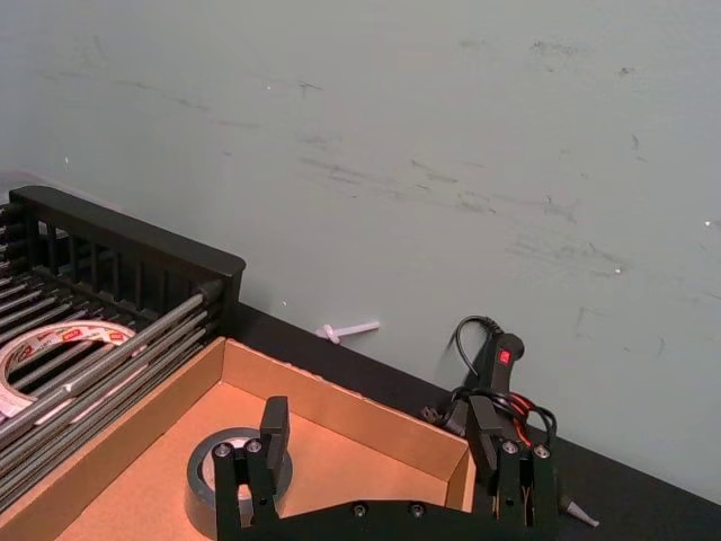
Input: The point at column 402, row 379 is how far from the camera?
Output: It's 405 mm away.
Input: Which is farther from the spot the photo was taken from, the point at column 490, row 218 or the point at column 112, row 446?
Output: The point at column 490, row 218 is further away.
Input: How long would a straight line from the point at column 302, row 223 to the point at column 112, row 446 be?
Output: About 236 mm, straight-line.
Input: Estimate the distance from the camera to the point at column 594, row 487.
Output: That's 338 mm.
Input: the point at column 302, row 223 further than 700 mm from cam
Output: no
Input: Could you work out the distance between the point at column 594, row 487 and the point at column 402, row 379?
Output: Straight line: 171 mm.
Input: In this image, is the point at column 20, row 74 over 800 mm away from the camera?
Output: no
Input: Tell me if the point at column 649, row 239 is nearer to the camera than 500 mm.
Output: yes
